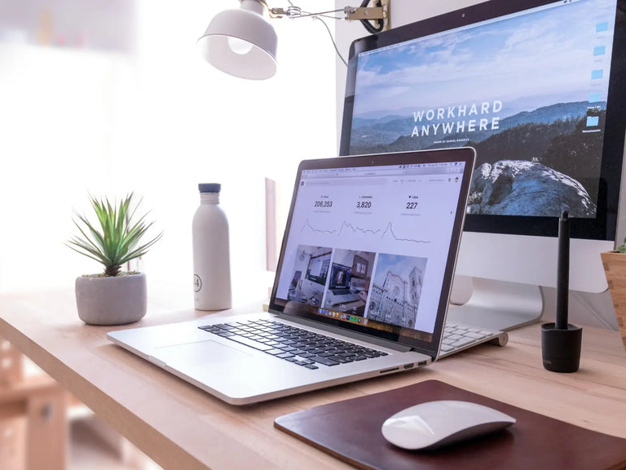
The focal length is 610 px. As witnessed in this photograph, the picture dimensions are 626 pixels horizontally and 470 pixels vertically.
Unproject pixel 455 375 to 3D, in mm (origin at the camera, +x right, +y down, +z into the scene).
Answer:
(152, 150, 643)

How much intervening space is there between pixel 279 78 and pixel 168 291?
1.14 m

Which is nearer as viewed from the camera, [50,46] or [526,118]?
[526,118]

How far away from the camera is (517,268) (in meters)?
0.82

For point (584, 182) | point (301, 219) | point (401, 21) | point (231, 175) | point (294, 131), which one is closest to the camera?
point (584, 182)

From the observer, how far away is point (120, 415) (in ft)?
1.85

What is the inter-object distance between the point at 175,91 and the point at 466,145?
1.67 m

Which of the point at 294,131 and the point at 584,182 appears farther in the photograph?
the point at 294,131

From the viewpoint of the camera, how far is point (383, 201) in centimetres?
79

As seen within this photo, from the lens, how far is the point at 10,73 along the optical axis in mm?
2118

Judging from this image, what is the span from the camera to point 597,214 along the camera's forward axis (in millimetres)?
734

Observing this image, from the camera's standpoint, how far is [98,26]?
2.31 m

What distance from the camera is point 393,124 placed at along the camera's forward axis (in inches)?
39.6

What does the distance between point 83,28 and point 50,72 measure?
0.24 metres

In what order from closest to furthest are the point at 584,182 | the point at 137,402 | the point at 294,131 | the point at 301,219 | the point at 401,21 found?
1. the point at 137,402
2. the point at 584,182
3. the point at 301,219
4. the point at 401,21
5. the point at 294,131

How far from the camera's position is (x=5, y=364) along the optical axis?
213 centimetres

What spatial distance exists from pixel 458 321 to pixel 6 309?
2.55 ft

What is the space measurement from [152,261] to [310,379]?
1.85 metres

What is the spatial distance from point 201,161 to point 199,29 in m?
0.51

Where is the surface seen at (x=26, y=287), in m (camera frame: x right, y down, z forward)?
(-1.00, 0.18, 2.14)

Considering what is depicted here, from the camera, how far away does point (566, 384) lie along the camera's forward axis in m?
0.61

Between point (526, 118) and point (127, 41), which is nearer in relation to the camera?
point (526, 118)

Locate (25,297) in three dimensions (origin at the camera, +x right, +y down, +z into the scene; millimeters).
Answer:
(-562, 122, 1204)
